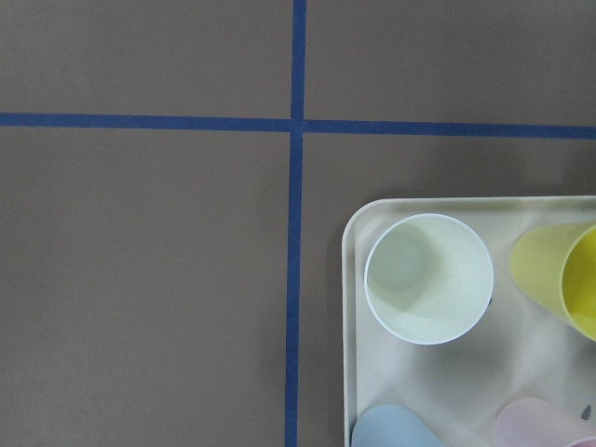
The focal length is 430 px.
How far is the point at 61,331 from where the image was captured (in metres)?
0.339

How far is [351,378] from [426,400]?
63mm

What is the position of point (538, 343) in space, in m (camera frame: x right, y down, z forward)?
(0.190, 0.093, 0.341)

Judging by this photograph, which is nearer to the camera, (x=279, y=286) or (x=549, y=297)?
(x=549, y=297)

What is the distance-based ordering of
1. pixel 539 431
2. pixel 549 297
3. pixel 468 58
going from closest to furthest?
pixel 549 297, pixel 539 431, pixel 468 58

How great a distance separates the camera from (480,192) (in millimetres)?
337

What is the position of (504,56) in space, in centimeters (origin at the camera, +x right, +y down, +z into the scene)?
(15.8, -13.0, 33.1)

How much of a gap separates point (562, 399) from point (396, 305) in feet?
0.511

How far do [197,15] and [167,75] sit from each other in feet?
0.168

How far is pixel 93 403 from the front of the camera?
342 mm

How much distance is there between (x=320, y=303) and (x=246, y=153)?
0.427 ft

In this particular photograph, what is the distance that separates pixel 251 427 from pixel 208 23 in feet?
1.037

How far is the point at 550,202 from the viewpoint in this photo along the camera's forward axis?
0.335 m

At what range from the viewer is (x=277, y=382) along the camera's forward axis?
342mm

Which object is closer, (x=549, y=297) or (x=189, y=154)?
(x=549, y=297)

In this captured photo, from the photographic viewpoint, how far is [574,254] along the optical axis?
1.089 feet

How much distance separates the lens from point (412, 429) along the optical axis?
0.331 m

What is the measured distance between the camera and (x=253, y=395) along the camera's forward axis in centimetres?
34.3

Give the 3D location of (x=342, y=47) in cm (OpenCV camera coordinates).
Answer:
(3.3, -13.7, 33.0)

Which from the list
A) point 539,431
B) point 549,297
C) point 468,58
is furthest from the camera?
point 468,58

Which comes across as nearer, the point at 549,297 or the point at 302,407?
the point at 549,297

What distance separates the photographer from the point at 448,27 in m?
0.330

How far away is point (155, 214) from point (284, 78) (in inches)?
5.67
